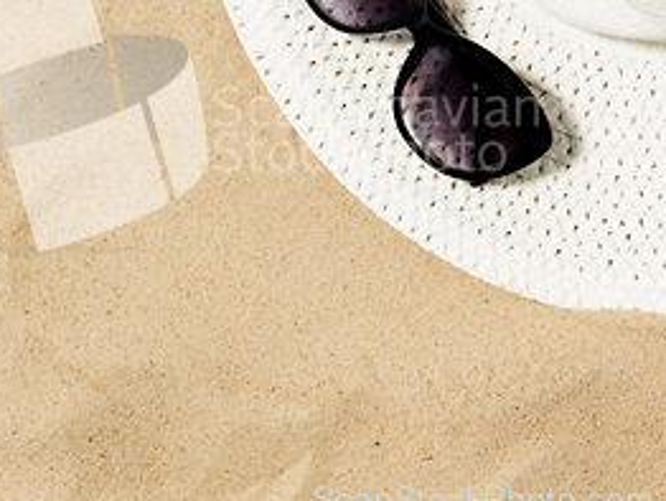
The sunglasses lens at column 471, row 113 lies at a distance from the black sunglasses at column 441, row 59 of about 1 in.
